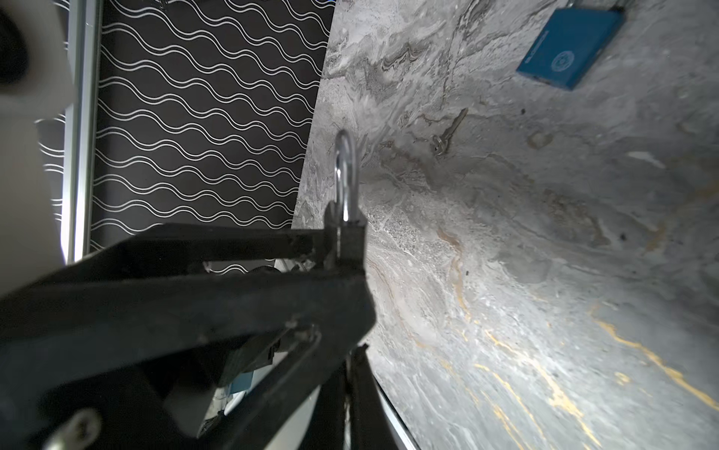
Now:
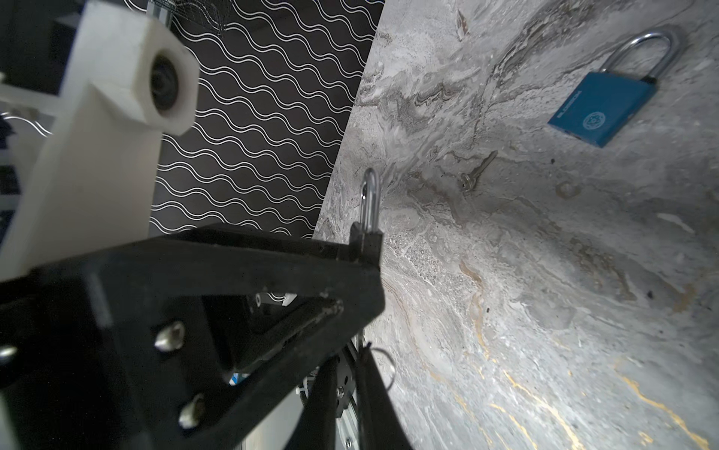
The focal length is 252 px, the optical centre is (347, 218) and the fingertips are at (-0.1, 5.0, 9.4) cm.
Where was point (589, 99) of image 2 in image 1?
[557, 39]
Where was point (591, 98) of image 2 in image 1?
[558, 37]
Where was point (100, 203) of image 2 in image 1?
out of view
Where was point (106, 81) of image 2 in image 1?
out of view
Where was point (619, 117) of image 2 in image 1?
[588, 55]
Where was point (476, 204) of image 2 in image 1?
[449, 167]
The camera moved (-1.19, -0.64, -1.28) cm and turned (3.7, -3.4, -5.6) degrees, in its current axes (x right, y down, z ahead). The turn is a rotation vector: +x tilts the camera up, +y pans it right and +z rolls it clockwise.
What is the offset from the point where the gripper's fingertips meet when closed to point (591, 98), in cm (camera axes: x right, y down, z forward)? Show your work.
Match in image 1: (558, 37)
Lens distortion: small, but non-square pixels can throw off triangulation
Estimated depth ~ 15.9 cm
Right of the camera ~ 15.5 cm
Down from the camera ~ -7.1 cm
Offset = (right, down, depth) - fingertips = (15.5, -7.1, 15.9) - (-0.1, 5.0, 9.4) = (15.6, -12.1, 6.5) cm
Is that point where the fingertips would close? no
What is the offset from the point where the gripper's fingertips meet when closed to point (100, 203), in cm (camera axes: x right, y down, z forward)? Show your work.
Match in image 1: out of view, so can't triangulate
Estimated depth ~ 8.5 cm
Right of the camera = (x - centre x) * depth / focal length = (100 - 347) * 8.5 / 252 = -8.3 cm
Down from the camera = (y - centre y) * depth / focal length = (203 - 218) * 8.5 / 252 = -0.5 cm
Offset = (right, down, depth) - fingertips = (-8.3, -0.5, 8.5) - (-0.1, 5.0, 9.4) = (-8.2, -5.5, -0.9) cm
Is that point where the fingertips would close? no
